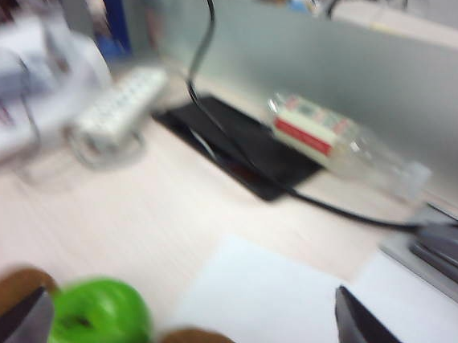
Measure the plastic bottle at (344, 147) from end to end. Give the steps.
True size ≈ 20.3 cm
Edges: (268, 104), (420, 190)
Size in the image = √((420 − 268)² + (190 − 104)²) = 175 px
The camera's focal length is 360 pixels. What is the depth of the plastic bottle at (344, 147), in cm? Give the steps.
Distance from the camera = focal length × true size / size in the image = 360 × 20.3 / 175 = 41.8 cm
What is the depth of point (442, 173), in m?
0.39
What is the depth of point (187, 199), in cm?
42.5
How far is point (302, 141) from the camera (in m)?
0.44
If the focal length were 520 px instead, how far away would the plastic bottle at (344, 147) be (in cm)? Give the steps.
Distance from the camera = focal length × true size / size in the image = 520 × 20.3 / 175 = 60.3 cm
